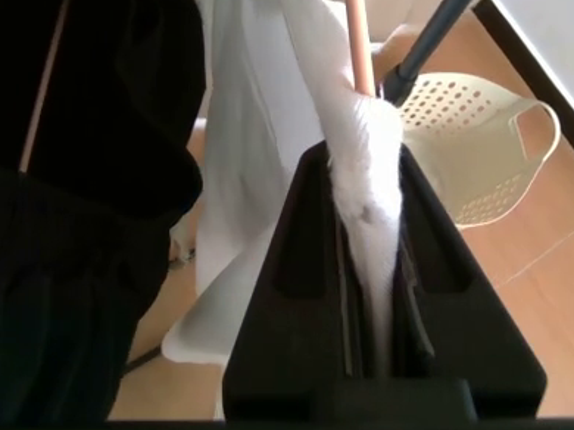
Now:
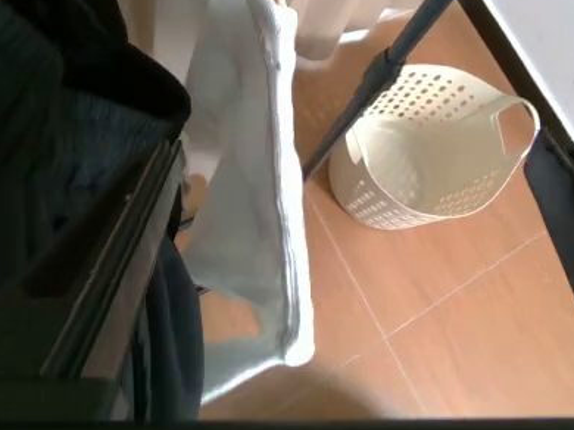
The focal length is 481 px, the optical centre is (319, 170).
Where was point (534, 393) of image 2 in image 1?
[572, 403]
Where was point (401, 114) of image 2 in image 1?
[417, 123]
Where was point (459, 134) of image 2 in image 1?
[479, 141]
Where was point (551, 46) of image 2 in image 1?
[567, 46]
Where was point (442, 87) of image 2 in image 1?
[457, 94]
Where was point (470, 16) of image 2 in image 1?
[483, 21]
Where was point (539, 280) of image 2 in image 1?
[570, 285]
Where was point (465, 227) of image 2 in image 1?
[490, 234]
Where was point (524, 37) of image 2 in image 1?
[540, 38]
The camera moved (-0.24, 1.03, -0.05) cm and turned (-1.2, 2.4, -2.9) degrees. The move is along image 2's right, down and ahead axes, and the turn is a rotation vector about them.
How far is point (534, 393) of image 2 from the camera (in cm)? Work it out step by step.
Same point in image 1: (572, 403)
Lens distortion: small
Without the rotation = (572, 403) rotated by (1.2, -2.4, 2.9) degrees = (533, 398)
Parallax in y = 398 − 393 = 5 px, too small to triangulate
Depth ≈ 128.1 cm
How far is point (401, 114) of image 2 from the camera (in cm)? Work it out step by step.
Same point in image 1: (417, 123)
Lens distortion: small
Without the rotation = (417, 123) rotated by (1.2, -2.4, 2.9) degrees = (399, 118)
Parallax in y = 118 − 114 = 4 px, too small to triangulate
Depth ≈ 135.1 cm
